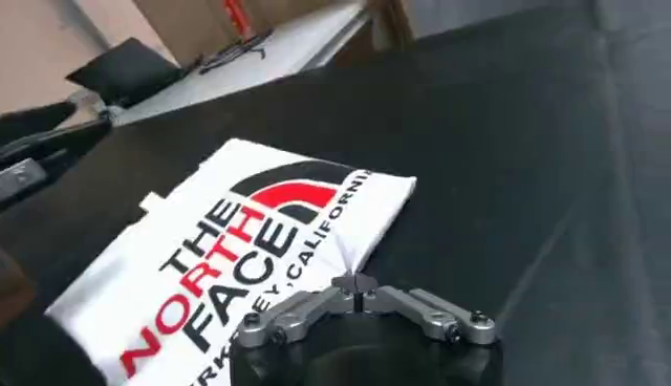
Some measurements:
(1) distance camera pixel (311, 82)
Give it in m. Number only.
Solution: 0.603
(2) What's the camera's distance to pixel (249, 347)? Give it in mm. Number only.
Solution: 121
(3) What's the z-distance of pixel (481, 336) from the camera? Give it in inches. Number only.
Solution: 4.8
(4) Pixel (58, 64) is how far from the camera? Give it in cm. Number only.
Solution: 189.5
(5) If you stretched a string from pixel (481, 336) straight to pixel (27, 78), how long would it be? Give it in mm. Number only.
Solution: 2492
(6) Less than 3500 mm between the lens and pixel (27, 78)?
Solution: yes
